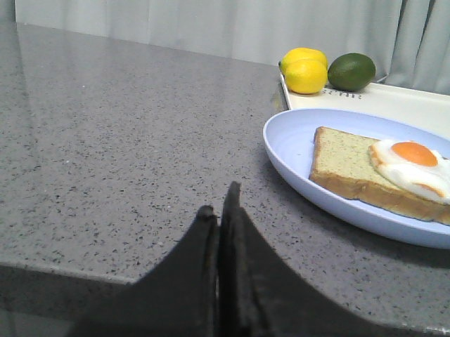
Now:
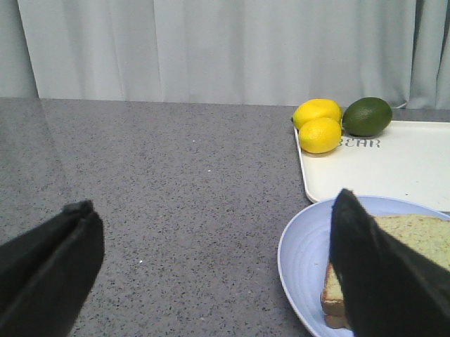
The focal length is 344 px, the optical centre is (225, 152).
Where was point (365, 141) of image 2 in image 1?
[347, 94]
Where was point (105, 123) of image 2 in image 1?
[85, 47]
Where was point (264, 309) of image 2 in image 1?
[244, 177]
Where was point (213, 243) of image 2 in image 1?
[193, 133]
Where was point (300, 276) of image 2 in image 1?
[283, 158]
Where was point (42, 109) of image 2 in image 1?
[18, 29]
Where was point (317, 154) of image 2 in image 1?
[302, 94]
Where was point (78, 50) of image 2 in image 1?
out of view
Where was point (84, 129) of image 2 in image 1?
[62, 47]
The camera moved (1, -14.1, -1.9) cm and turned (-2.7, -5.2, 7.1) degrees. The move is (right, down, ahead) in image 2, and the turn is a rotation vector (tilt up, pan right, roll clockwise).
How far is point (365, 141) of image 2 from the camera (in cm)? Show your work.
Match in image 1: (347, 94)
Lens distortion: small
With the camera's turn undone = (347, 94) rotated by (2.7, 5.2, -7.1) degrees = (375, 57)
Disparity in y = 57 - 141 = -84 px
Pixels from centre = 57 - 152 = -95 px
Depth = (focal length × move down - pixels from centre × move ahead) / disparity = (344 × (-14.1) - (-95) × (-1.9)) / (-84) = (-4850.4 - 180.5) / (-84) = -5030.9 / (-84) = 59.9 cm
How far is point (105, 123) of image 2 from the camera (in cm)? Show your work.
Match in image 1: (85, 47)
Lens distortion: small
With the camera's turn undone = (85, 47) rotated by (2.7, 5.2, -7.1) degrees = (106, 49)
Disparity in y = 49 - 123 = -74 px
Pixels from centre = 49 - 152 = -103 px
Depth = (focal length × move down - pixels from centre × move ahead) / disparity = (344 × (-14.1) - (-103) × (-1.9)) / (-74) = (-4850.4 - 195.7) / (-74) = -5046.1 / (-74) = 68.2 cm
